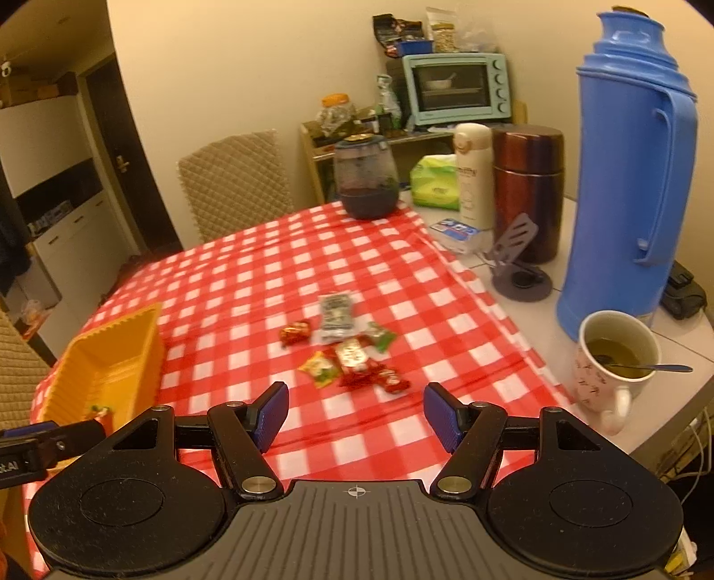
estimated width of the dark jar: 5.0 inches
the yellow plastic bin observed depth: 17.6 inches
the grey packet range from camera: 16.6 inches
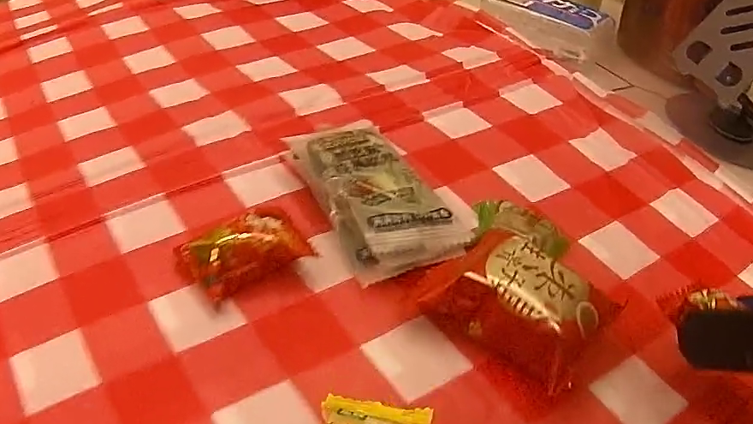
estimated width of the red-and-green candy: 1.0 inches
the red-and-green candy observed depth: 8.9 inches
the grey sachet range from camera: 9.5 inches
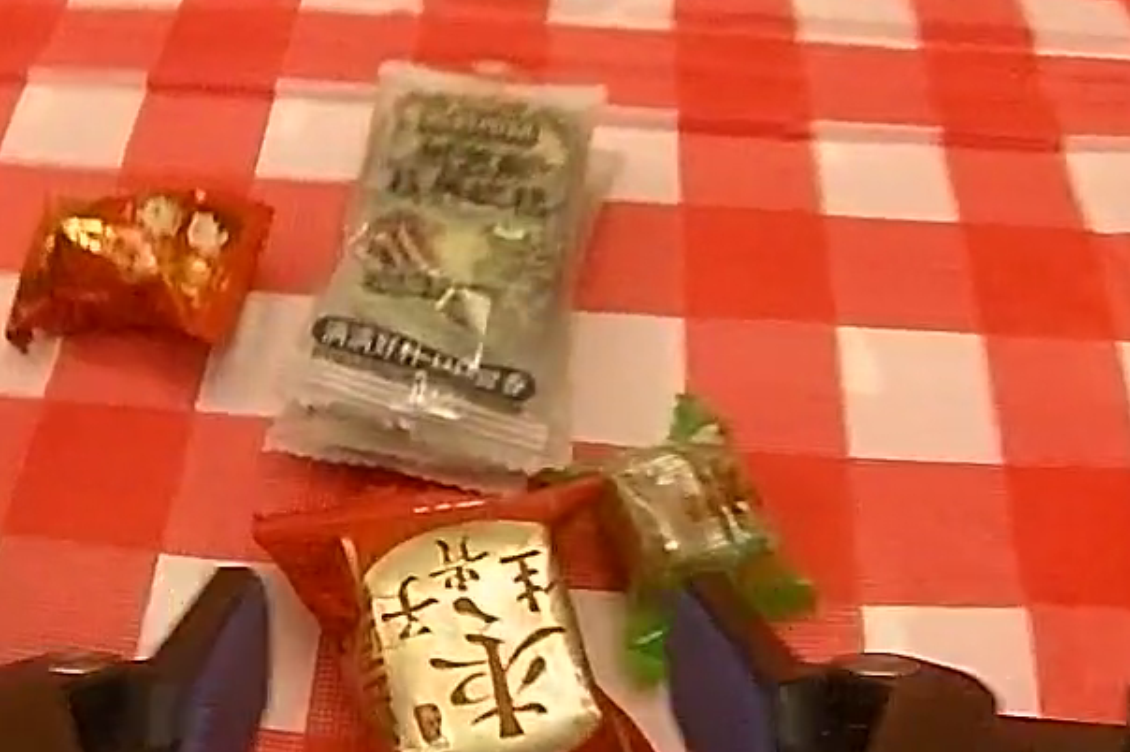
the small green-wrapped candy seen at column 704, row 519 observed depth: 8.1 inches
the crumpled red-and-gold candy seen at column 143, row 266 range from camera: 9.3 inches
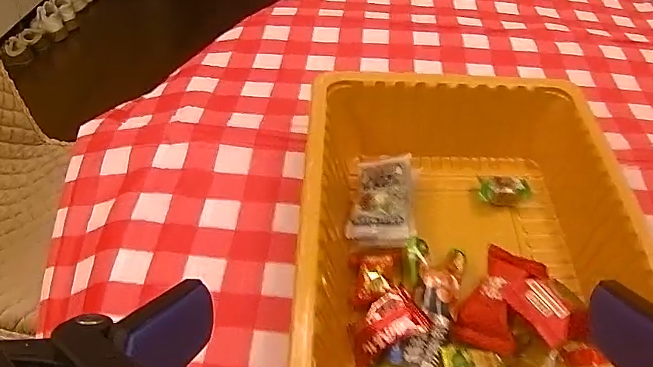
the yellow tray observed depth: 18.2 inches
the single green-wrapped sweet range from camera: 17.2 inches
